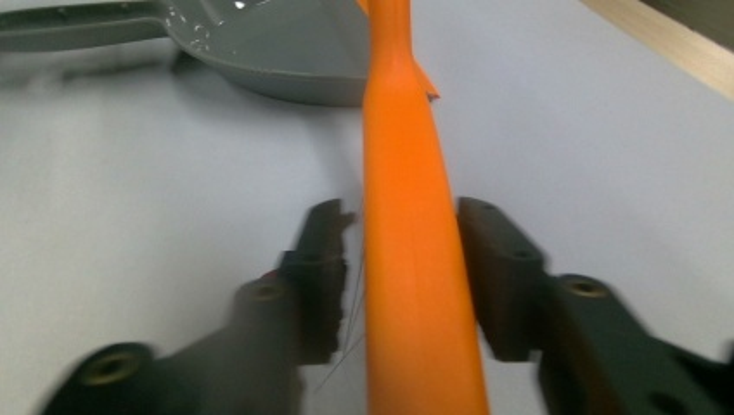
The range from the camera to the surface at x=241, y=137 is twenty-one centimetres.
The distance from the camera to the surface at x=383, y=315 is seven centimetres.
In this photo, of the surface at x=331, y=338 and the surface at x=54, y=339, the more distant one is the surface at x=54, y=339.
